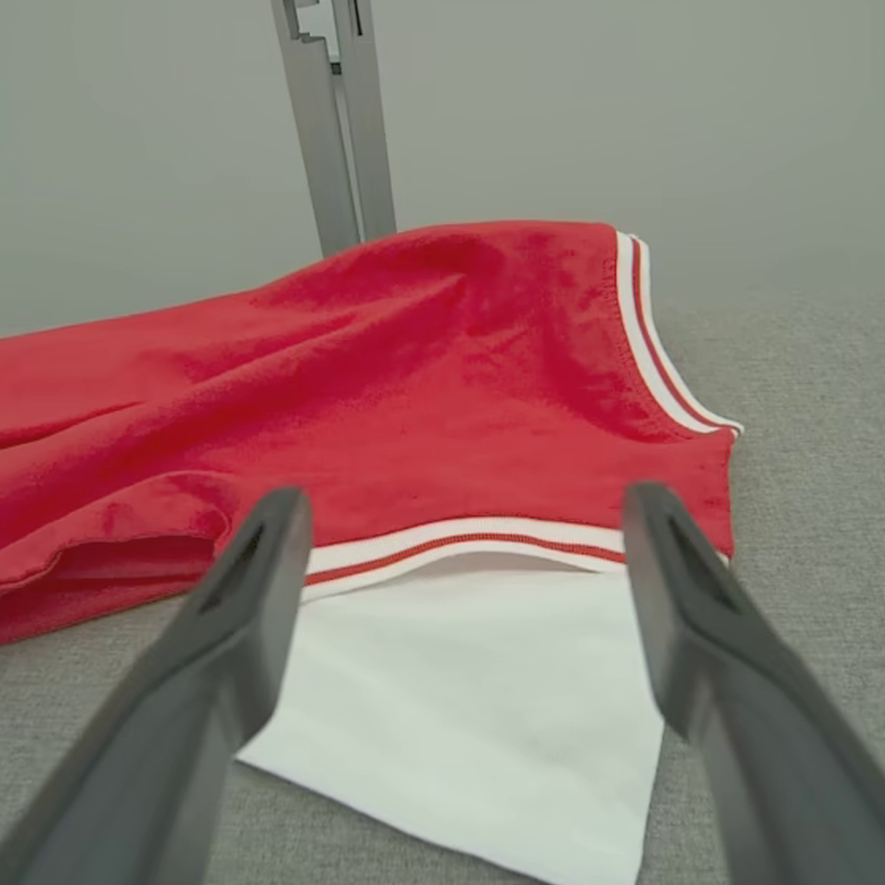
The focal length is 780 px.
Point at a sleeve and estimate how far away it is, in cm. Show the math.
Location: (466, 718)
Edge pixels: (430, 843), (530, 557)
Size in pixels = sqrt((530 - 430)^2 + (843 - 557)^2) = 303 px
Actual size ≈ 9.0 cm
Distance = focal length * actual size / size in pixels = 780 * 9.0 / 303 = 23.2 cm
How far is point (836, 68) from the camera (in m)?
0.62
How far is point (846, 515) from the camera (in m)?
0.28
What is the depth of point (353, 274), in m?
0.39
